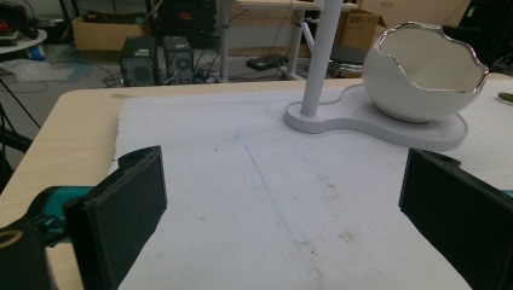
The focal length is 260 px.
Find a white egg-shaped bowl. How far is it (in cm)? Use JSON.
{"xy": [425, 76], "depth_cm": 36.9}
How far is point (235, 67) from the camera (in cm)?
231.1
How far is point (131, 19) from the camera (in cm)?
225.3
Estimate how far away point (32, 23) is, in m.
2.258
